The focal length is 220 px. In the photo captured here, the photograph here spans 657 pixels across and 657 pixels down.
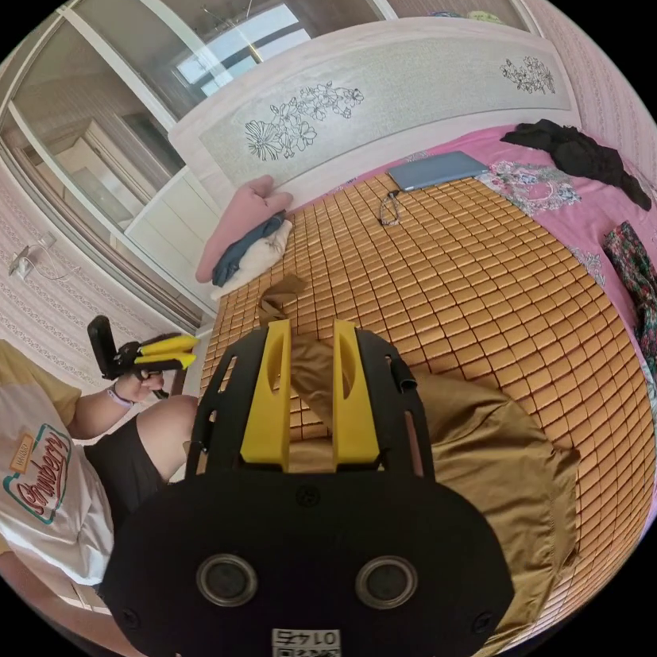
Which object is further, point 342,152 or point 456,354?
point 342,152

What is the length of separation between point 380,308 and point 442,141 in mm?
731

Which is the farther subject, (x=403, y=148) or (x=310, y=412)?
(x=403, y=148)

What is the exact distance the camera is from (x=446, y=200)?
44.7 cm

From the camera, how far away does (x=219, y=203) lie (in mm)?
712

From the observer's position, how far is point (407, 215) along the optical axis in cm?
47.2

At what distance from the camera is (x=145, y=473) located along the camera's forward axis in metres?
0.34

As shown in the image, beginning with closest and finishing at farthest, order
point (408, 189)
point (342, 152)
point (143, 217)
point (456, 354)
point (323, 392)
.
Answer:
point (456, 354) < point (323, 392) < point (408, 189) < point (342, 152) < point (143, 217)

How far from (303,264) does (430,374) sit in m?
0.39

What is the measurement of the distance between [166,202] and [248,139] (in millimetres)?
554

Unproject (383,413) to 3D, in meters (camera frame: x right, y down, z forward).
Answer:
(0.019, 0.029, 0.072)

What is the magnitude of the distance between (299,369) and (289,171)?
66.8 centimetres

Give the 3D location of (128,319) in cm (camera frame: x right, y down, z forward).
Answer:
(-126.4, -4.6, 105.8)

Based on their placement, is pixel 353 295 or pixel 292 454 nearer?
pixel 292 454

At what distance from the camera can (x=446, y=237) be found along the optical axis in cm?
39.3

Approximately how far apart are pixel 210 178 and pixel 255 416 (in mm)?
898

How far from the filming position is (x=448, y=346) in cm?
28.8

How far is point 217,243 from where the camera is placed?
0.51 meters

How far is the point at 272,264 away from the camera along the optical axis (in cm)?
57.2

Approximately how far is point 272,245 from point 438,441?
1.793 ft

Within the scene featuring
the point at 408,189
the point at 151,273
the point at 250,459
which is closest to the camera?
the point at 250,459

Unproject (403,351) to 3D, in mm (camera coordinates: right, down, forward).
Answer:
(109, 33, 316)

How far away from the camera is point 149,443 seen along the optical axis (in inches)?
14.14
